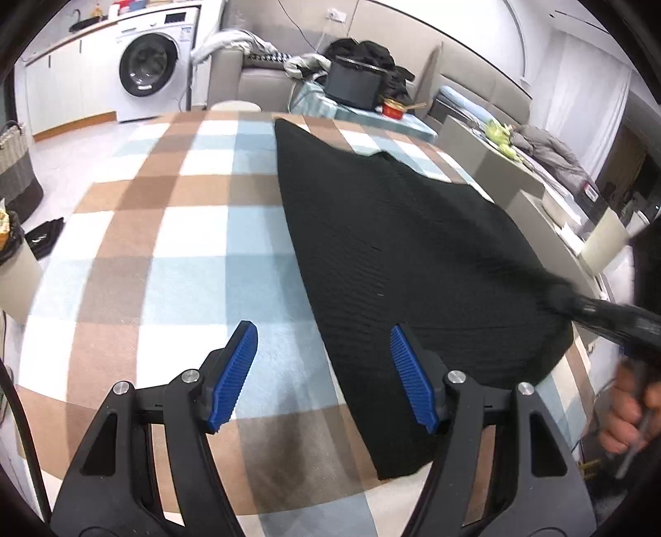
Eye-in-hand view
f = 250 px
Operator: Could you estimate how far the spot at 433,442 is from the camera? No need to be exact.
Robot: 0.13m or so.
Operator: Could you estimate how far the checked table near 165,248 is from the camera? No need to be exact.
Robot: 0.19m or so.
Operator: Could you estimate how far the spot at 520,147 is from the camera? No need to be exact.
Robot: 2.26m or so.
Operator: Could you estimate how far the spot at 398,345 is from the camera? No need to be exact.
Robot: 0.10m or so.
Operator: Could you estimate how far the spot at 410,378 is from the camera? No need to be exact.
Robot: 0.09m or so.
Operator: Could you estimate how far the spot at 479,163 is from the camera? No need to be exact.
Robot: 0.79m or so.
